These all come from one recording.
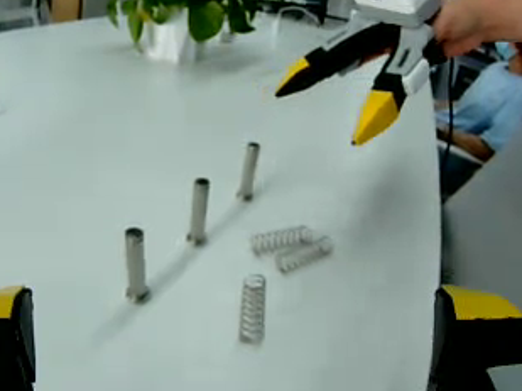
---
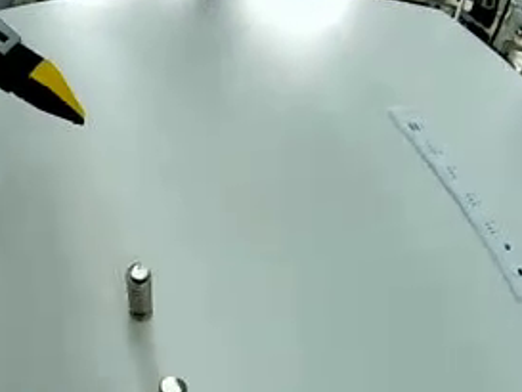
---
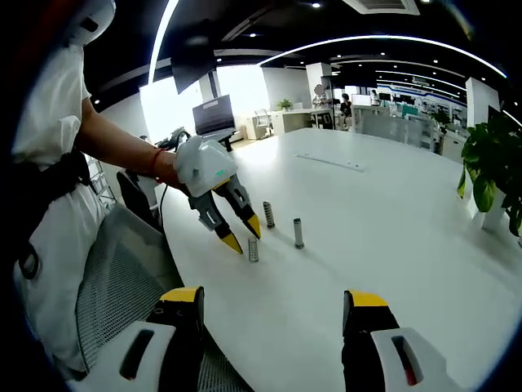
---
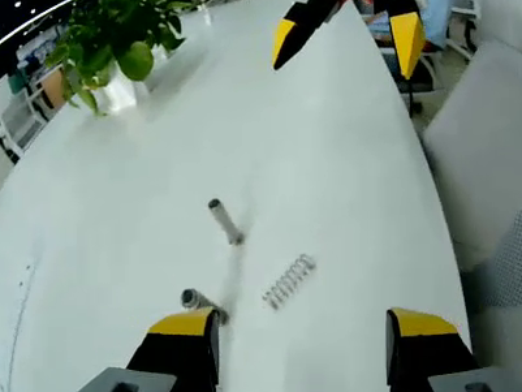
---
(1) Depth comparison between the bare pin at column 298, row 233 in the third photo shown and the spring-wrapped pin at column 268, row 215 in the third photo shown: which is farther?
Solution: spring-wrapped pin
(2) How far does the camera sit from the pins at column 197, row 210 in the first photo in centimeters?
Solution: 26.8
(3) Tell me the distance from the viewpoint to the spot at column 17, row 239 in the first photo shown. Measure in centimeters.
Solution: 24.1
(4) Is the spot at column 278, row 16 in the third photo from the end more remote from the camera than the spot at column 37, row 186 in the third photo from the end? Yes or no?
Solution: yes
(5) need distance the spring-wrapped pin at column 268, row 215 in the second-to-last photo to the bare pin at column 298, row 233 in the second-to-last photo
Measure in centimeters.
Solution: 8.2
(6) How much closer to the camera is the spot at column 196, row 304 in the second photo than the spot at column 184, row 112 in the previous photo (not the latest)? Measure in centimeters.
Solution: 311.9
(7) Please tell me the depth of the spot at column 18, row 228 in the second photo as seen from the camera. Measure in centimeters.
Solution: 29.2
